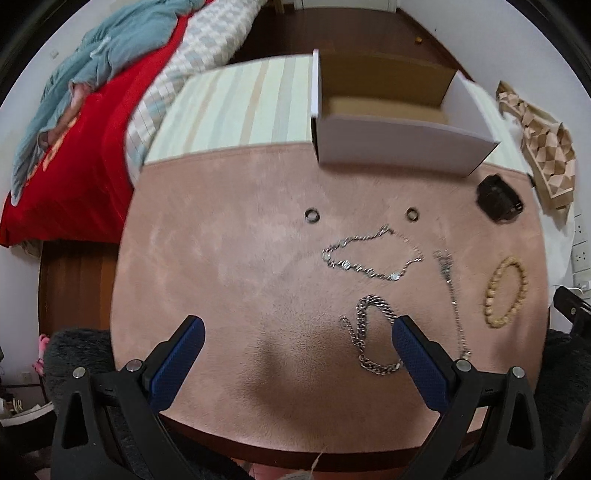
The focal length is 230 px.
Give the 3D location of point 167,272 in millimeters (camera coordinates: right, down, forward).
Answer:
(-140, 35, 220)

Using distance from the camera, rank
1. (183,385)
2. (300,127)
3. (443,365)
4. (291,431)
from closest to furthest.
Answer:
(443,365), (291,431), (183,385), (300,127)

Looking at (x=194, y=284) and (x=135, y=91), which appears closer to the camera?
(x=194, y=284)

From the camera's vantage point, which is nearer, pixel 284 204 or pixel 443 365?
pixel 443 365

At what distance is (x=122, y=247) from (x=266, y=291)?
0.690 feet

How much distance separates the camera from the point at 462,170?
19.7 cm

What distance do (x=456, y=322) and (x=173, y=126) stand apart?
0.444 meters

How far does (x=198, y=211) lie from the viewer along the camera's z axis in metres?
0.234

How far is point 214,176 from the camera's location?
244mm

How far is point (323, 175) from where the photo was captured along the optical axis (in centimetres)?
22.6

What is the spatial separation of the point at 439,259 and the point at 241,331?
0.199m

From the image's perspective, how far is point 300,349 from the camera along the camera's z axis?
0.603ft

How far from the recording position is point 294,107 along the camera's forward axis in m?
0.258

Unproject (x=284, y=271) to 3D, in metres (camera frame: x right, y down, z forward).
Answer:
(-0.010, 0.029, 0.205)

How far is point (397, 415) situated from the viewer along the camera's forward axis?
0.500 feet

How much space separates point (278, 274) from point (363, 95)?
249 millimetres

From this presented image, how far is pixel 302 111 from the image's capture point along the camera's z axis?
25.5 cm

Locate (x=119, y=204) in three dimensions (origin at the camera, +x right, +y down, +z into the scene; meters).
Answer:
(-0.324, -0.071, 0.326)

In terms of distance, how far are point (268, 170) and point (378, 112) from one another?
0.157m

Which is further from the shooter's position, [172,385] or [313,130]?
[313,130]

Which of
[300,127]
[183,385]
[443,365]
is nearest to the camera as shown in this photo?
[443,365]

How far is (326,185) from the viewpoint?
22.2 cm

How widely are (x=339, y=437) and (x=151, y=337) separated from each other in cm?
22.5
